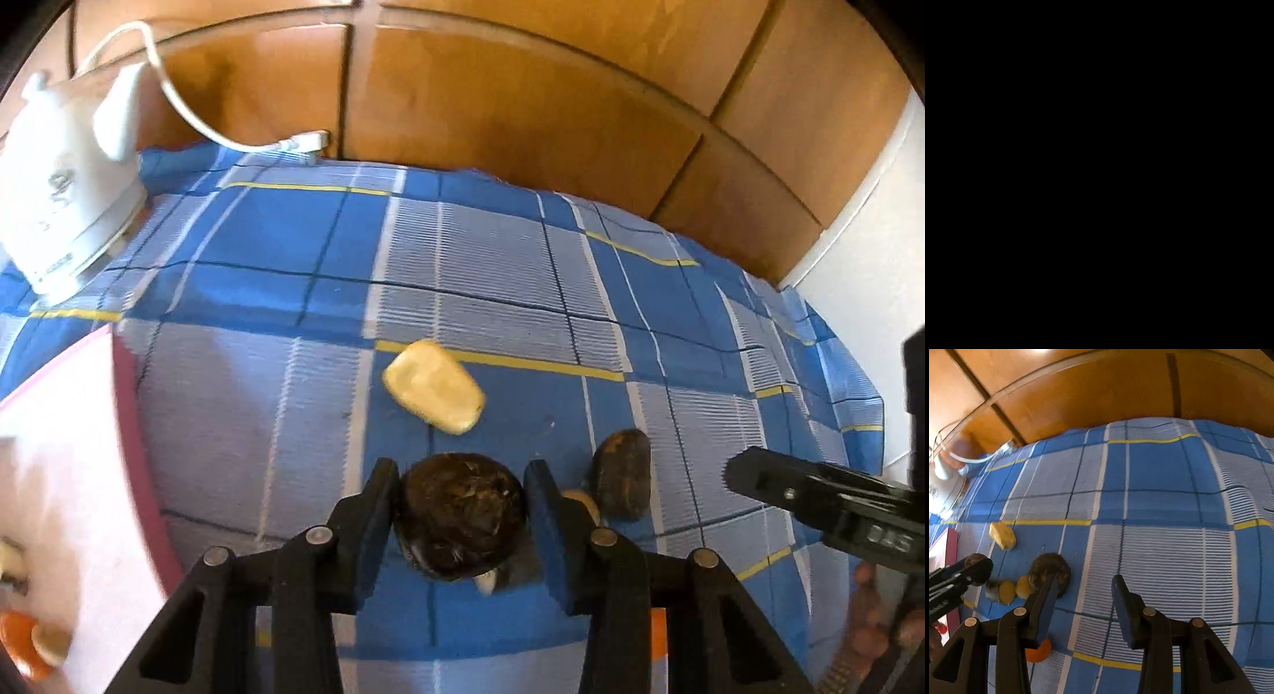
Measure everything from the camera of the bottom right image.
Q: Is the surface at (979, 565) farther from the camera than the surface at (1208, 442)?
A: No
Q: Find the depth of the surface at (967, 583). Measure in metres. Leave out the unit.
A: 0.127
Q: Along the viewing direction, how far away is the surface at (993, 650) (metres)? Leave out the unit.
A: 0.143
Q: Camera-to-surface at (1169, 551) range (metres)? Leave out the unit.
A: 0.169
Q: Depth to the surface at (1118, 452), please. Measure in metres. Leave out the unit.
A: 0.256
